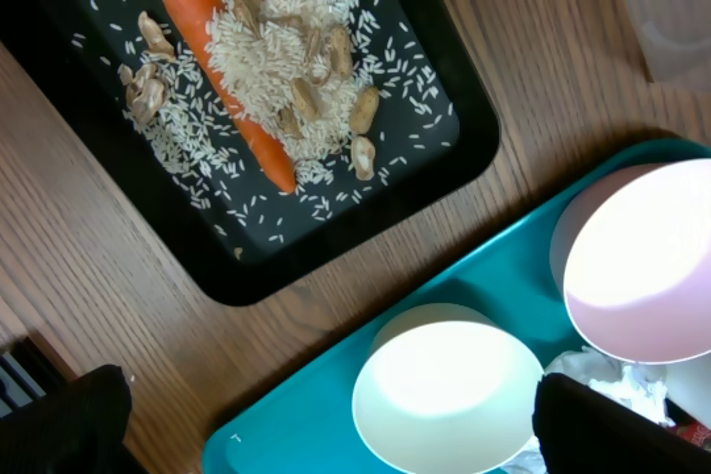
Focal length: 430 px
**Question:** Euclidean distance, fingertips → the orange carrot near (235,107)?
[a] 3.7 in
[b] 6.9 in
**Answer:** b

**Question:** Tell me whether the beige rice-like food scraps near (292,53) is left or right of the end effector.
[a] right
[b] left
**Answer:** b

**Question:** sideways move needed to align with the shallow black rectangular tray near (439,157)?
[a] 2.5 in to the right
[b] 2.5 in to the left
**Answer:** a

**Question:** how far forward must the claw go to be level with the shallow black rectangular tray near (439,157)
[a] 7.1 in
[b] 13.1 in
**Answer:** a

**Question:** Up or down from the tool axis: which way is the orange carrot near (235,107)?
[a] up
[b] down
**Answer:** a

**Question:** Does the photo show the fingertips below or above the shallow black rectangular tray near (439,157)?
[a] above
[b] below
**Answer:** b

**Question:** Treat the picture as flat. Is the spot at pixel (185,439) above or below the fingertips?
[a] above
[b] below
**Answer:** b

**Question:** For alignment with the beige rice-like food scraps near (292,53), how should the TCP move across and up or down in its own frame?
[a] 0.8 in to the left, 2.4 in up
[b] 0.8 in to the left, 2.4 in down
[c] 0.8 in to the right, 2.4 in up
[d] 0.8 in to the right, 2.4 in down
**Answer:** a

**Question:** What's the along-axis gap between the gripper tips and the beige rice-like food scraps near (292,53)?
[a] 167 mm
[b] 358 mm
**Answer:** a

